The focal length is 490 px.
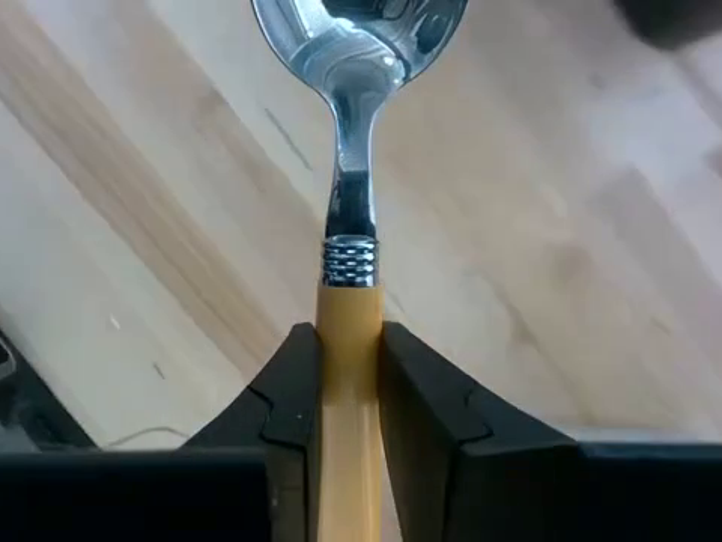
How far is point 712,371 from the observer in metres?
0.252

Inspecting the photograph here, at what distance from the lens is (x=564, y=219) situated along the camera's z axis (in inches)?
9.35

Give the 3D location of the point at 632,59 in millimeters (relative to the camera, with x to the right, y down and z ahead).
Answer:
(125, -98, 239)

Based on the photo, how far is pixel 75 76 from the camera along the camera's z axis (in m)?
0.200

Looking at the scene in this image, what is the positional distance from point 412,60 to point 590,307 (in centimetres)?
18.2

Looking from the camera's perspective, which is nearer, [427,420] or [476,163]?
[427,420]

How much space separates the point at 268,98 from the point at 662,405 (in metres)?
0.235

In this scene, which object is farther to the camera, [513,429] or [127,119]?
[127,119]

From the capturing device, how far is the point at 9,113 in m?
0.196

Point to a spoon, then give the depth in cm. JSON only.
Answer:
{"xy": [349, 91], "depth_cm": 9.7}

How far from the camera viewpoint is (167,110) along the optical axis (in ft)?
0.680

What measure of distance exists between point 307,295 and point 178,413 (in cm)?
7.9

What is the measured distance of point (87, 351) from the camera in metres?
0.207

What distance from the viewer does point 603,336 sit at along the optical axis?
0.798ft

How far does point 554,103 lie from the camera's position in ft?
0.767

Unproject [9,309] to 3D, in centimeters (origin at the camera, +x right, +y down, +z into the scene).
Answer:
(-15.5, 1.7, 20.0)

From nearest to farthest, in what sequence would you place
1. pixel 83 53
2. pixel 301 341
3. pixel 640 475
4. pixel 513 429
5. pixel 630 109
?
pixel 640 475, pixel 513 429, pixel 301 341, pixel 83 53, pixel 630 109

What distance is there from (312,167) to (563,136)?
11.7 centimetres
